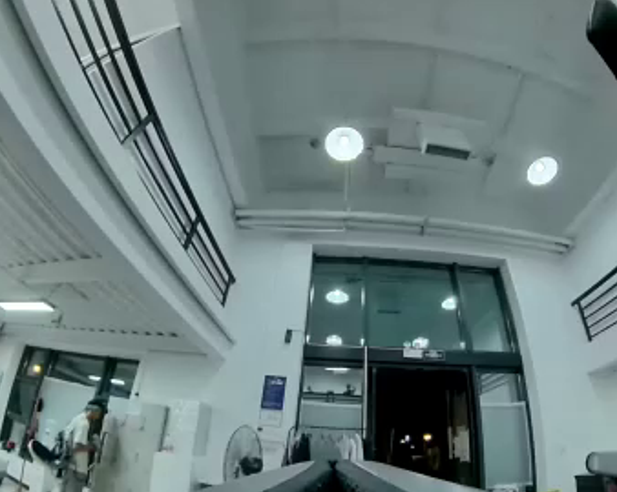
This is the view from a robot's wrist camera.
farther from camera (the surface at x=311, y=97 vs the surface at x=106, y=314): surface at x=311, y=97
the surface at x=568, y=398 z distance from camera (centimetres): 290
camera range to the surface at x=322, y=172 (centimetres): 549
